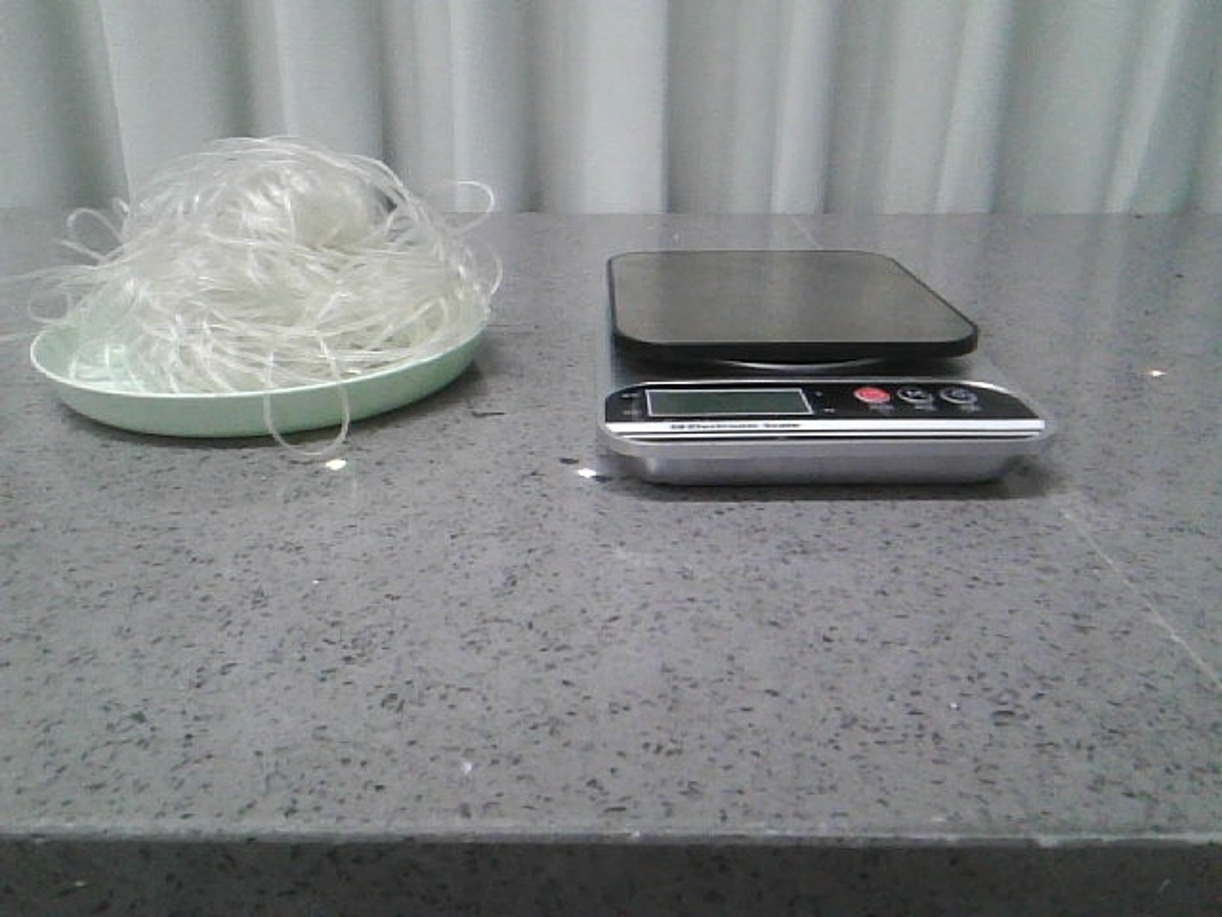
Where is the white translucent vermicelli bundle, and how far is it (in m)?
(260, 264), 0.343 m
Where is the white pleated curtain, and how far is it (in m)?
(564, 107), 0.804 m
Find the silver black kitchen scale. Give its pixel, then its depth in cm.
(749, 367), 34.7 cm
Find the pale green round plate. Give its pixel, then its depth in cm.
(140, 377), 35.6 cm
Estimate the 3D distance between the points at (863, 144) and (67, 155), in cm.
67.5
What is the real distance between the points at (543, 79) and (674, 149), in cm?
12.7
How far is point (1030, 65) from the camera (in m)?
0.788
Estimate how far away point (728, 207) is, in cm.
83.0
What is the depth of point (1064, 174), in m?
0.813
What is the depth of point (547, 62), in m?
0.797
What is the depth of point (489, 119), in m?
0.741
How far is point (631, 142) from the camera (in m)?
0.741
